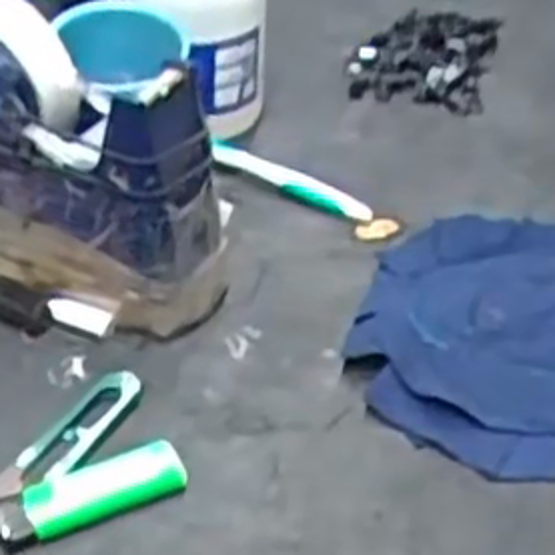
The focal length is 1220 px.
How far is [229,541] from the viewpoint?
48.5 centimetres

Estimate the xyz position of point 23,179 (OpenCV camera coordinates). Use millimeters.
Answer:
(-118, -46, 563)

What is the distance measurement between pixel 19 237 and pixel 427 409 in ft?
0.69

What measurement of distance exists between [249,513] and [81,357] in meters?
0.12

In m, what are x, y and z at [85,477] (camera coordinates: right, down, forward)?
(-0.078, 0.081, 0.488)

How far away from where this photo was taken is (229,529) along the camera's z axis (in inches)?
19.29

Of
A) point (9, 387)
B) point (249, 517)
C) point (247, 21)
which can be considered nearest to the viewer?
point (249, 517)

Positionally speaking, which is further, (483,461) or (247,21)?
(247,21)

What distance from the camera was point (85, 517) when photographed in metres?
0.48

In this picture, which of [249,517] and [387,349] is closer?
[249,517]

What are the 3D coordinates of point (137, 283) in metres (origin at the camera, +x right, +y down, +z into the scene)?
(-0.065, 0.003, 0.566)

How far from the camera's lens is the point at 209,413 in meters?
0.54

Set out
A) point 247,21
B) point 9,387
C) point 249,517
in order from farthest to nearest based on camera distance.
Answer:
point 247,21
point 9,387
point 249,517

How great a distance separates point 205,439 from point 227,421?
0.02m

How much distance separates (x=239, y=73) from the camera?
0.69 meters

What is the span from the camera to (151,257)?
0.56 m

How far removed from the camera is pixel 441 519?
19.46 inches

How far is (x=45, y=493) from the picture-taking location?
0.48 m

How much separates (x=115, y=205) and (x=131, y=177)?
0.063ft

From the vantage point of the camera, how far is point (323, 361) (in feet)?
1.86

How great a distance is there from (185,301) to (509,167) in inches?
8.87

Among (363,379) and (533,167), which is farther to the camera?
(533,167)

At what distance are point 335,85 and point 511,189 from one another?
0.15m
